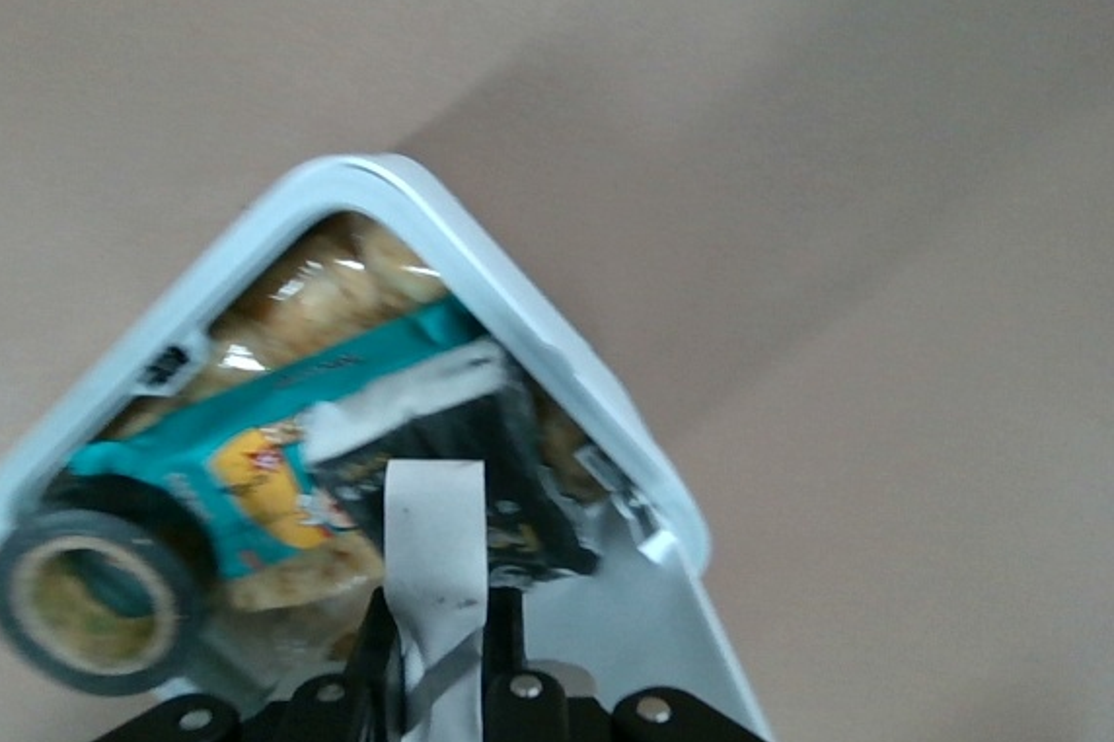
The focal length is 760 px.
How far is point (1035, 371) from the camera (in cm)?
31.2
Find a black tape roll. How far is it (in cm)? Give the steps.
Pixel: (98, 583)
Opposite edges: (41, 668), (176, 502)
Apparent span = √((176 - 41)² + (668 - 502)²) = 214 px
Actual span ≈ 5.7 cm
Depth = focal length × actual span / apparent span = 760 × 5.7 / 214 = 20.2 cm
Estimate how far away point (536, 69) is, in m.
0.276
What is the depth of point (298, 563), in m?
0.222
